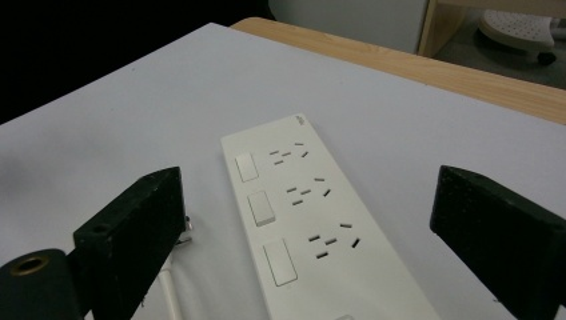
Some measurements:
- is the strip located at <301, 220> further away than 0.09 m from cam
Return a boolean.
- True
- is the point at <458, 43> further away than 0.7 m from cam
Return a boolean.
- True
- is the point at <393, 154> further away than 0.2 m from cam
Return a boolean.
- True
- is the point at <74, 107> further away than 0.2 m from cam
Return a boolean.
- True
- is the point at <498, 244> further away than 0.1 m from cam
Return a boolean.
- False
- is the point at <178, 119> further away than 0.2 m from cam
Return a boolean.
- True
